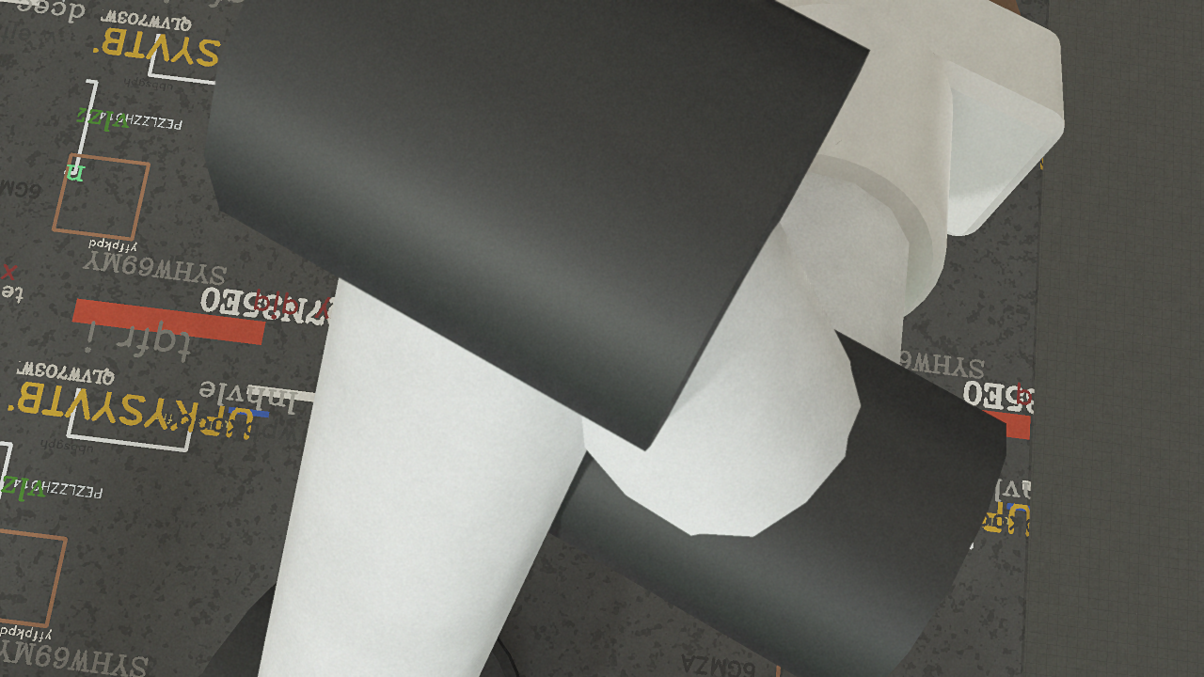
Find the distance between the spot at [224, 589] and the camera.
529 mm

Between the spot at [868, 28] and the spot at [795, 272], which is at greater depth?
the spot at [868, 28]

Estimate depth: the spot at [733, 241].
155 mm

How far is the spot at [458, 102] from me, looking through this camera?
159 mm

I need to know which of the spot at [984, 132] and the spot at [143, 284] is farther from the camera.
the spot at [143, 284]

